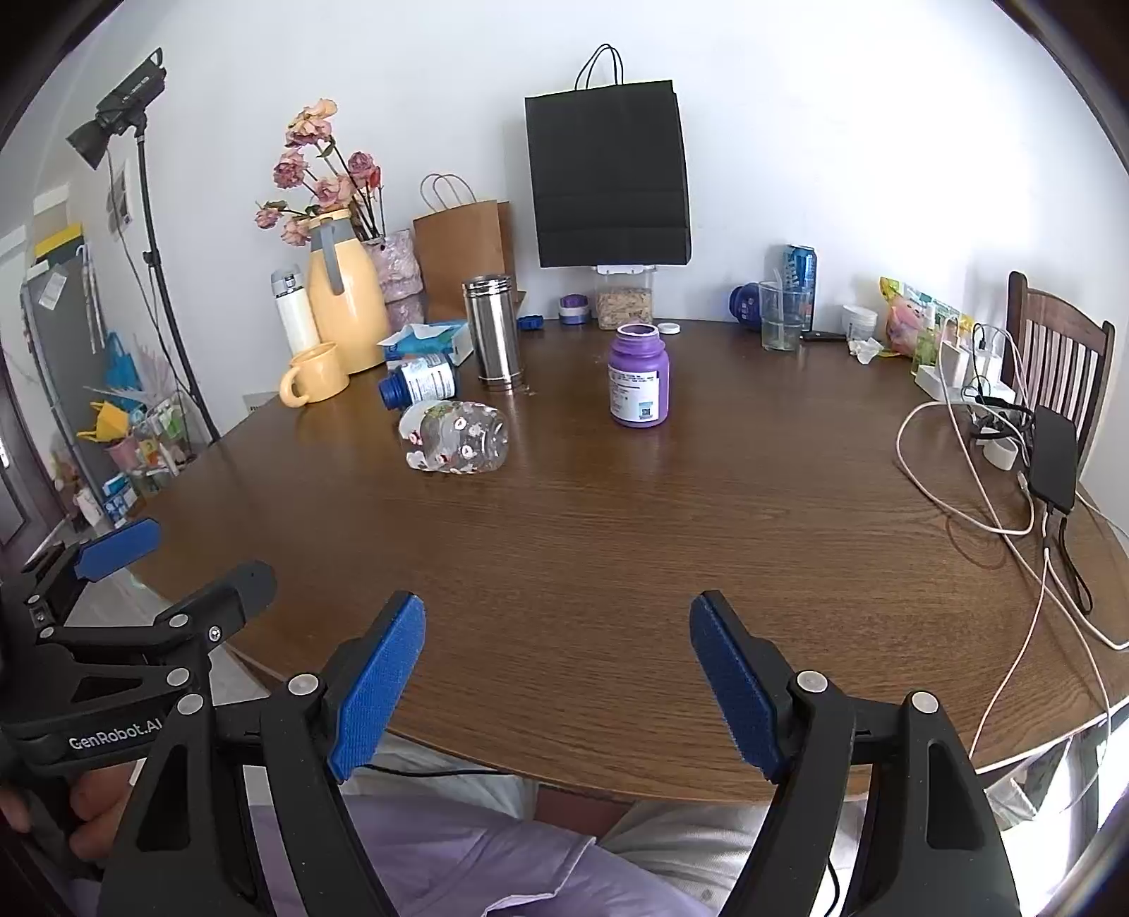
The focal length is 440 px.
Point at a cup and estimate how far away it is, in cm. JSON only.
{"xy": [456, 444], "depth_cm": 37.5}
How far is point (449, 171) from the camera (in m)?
0.693
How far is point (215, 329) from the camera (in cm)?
110.3
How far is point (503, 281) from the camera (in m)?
0.489
